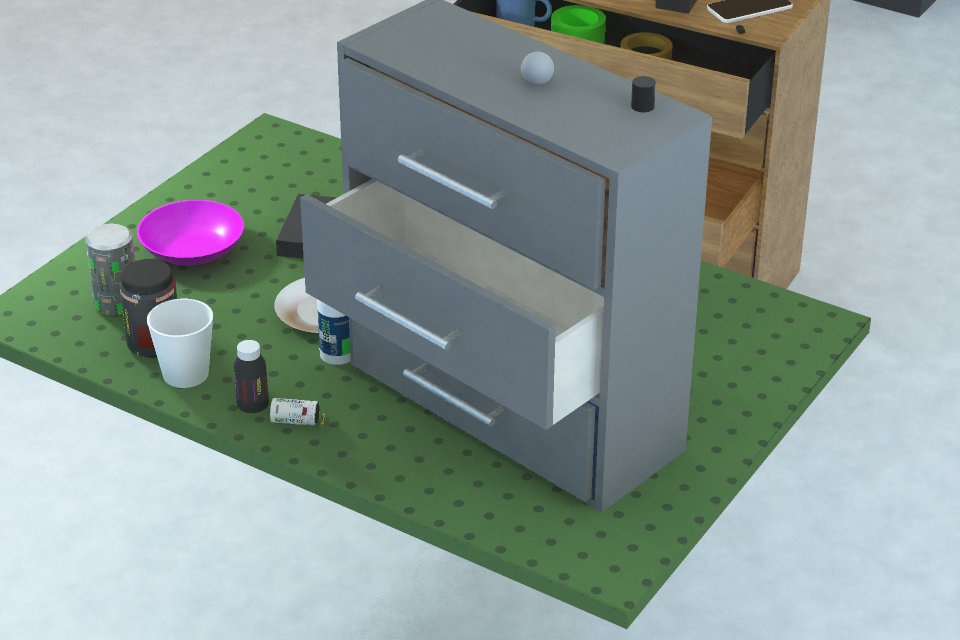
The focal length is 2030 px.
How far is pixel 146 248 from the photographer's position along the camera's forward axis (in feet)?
9.860

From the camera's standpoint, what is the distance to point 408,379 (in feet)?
8.962

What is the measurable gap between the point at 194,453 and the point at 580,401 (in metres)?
1.441

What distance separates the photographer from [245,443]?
106.03 inches

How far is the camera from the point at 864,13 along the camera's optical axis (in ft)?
17.040

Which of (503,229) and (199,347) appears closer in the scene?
(503,229)

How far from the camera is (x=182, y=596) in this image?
11.280ft

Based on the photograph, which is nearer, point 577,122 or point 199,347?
point 577,122

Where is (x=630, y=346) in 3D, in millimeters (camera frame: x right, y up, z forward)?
(183, -32, 2465)

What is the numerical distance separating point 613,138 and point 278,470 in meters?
0.668

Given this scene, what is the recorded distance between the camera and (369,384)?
279.9 centimetres

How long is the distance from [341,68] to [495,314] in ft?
1.270

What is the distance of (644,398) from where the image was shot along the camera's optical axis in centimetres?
254.4

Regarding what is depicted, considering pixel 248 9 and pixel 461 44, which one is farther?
pixel 248 9

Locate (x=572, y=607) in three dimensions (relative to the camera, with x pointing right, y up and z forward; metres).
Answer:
(0.156, -0.485, 3.419)

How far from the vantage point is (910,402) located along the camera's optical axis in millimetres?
3878

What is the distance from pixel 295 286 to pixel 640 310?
0.699 meters

